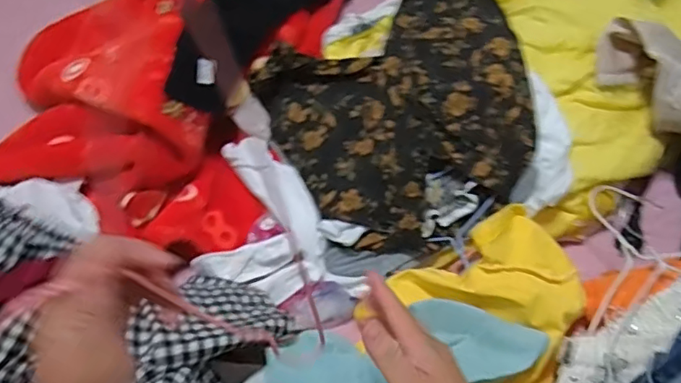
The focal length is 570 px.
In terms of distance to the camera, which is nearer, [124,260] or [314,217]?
[124,260]

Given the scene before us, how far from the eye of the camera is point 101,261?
0.295 m

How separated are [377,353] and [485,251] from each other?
276 mm

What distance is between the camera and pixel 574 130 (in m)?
0.692

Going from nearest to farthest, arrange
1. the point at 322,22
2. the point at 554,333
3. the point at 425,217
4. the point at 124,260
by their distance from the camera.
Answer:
the point at 124,260
the point at 554,333
the point at 425,217
the point at 322,22

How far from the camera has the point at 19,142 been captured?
84.5cm

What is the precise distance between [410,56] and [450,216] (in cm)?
23.0

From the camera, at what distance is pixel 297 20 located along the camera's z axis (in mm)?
866

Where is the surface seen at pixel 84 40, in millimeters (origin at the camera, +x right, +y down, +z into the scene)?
(-390, -233, 916)

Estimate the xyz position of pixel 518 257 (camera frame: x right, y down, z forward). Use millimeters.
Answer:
(197, 73, 620)

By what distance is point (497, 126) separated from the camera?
0.681 metres

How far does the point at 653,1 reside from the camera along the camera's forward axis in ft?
2.824

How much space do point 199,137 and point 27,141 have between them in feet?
0.823

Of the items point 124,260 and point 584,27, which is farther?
point 584,27

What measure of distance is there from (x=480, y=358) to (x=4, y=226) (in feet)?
1.823

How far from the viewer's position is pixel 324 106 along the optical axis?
784 mm

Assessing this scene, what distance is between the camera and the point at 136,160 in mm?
785

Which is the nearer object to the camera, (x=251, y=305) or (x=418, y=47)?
(x=251, y=305)

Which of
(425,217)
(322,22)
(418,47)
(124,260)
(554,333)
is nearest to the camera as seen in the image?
(124,260)

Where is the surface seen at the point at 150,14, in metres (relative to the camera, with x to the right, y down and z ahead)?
(-0.287, -0.270, 0.894)

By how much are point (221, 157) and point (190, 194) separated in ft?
0.218

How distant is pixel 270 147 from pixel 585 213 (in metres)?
0.419

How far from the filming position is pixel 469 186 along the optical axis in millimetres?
667
